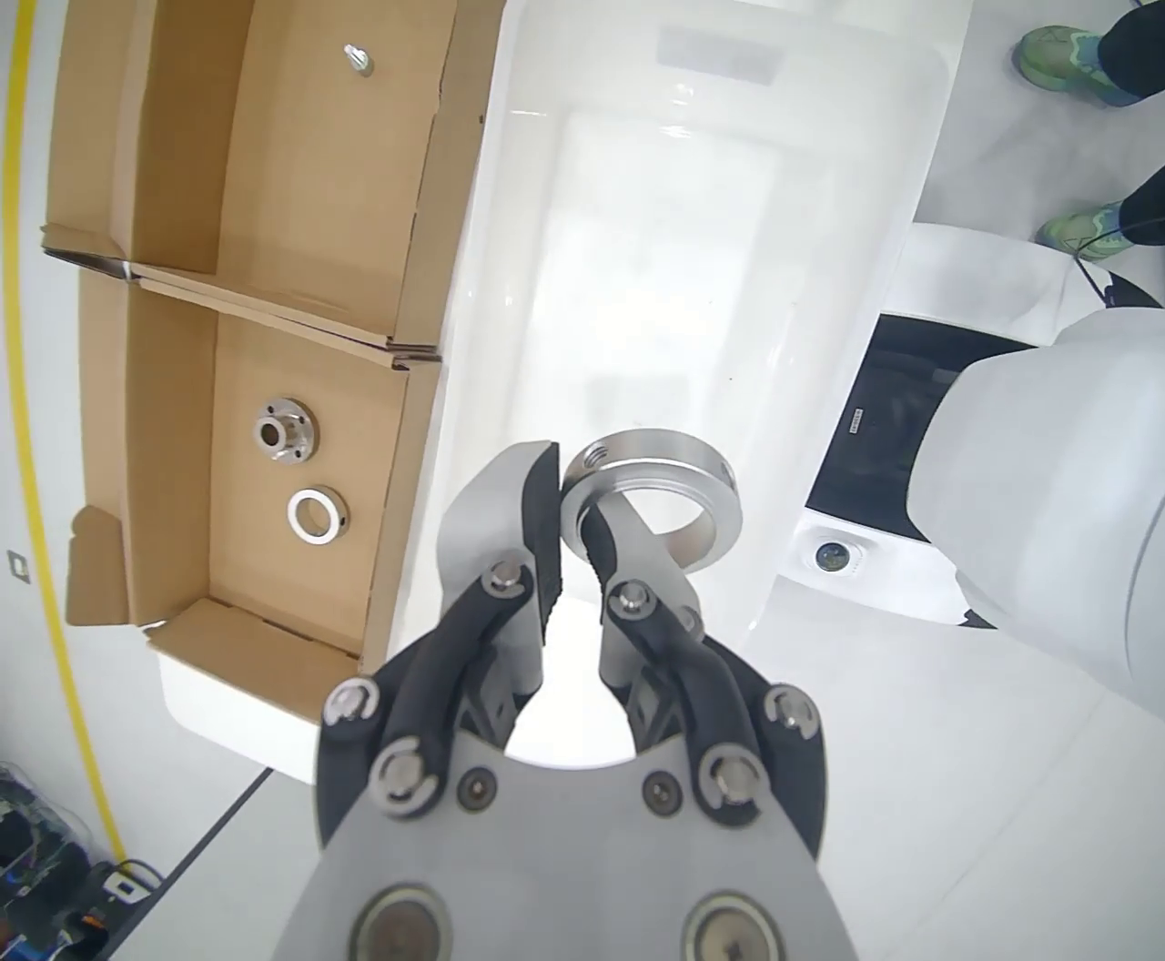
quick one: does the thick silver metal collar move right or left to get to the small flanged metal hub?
Left
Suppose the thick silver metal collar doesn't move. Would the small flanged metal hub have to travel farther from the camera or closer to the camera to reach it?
Closer
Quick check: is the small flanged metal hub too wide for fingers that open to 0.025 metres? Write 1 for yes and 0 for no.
1
